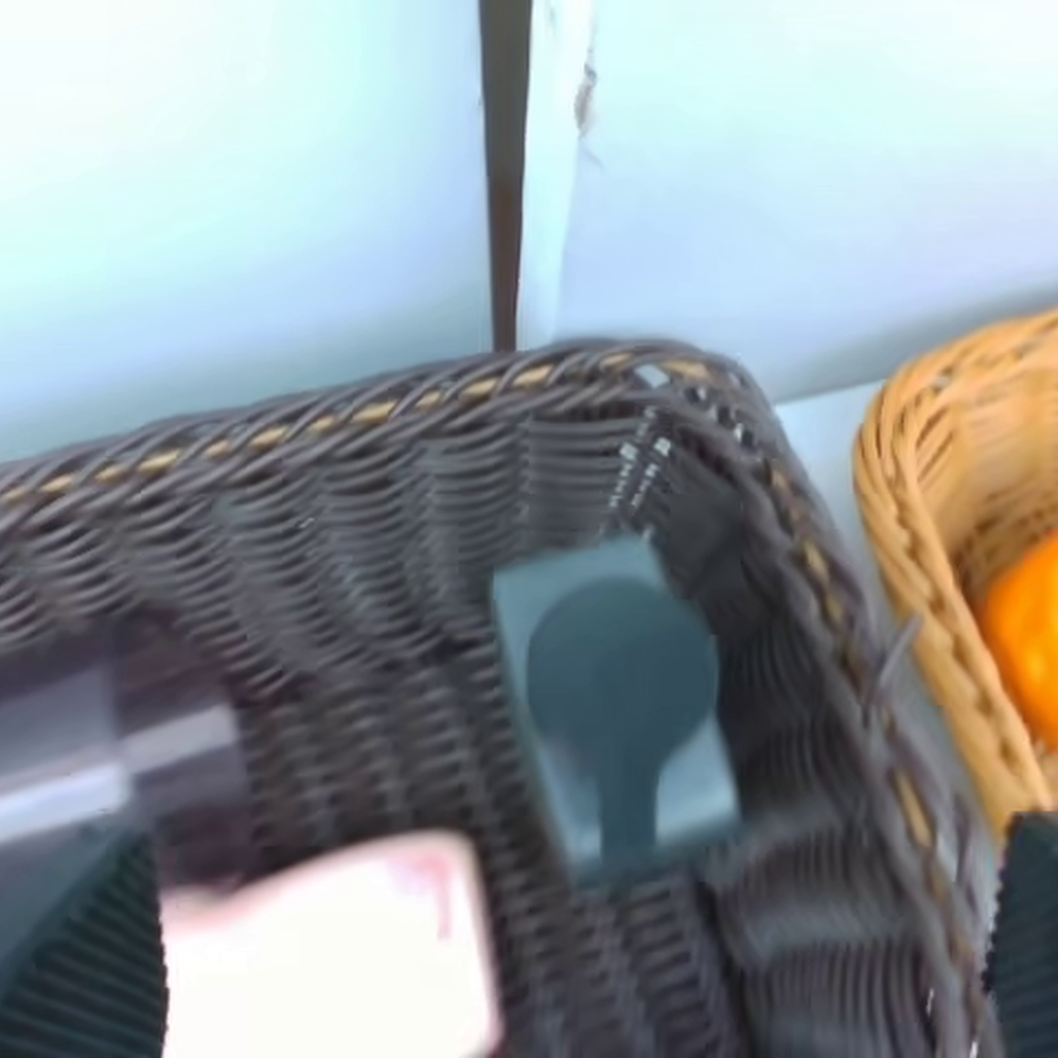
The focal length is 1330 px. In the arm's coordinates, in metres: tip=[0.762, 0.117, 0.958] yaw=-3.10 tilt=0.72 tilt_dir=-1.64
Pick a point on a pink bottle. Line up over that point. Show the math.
Pink bottle: at (344, 946)
Where the gripper would land: (478, 927)
Offset right in the image ≈ -0.029 m
Offset up in the image ≈ -0.004 m
Image right, in the arm's axes = (cos(yaw), sin(yaw)) = (cos(-3.10), sin(-3.10)) = (-0.999, -0.042)
Image up, in the arm's axes = (-sin(yaw), cos(yaw)) = (0.042, -0.999)
Move = offset right * image right + offset up * image up = -0.029 * (-0.999, -0.042) + (-0.004) * (0.042, -0.999) = (0.029, 0.005) m
Target = tip + move = (0.762, 0.117) + (0.029, 0.005) = (0.791, 0.122) m
Distance to move = sqrt(0.029^2 + 0.005^2) = 0.029 m
Lined up already (within 0.02 m)? 0.029 >= 0.02, so no
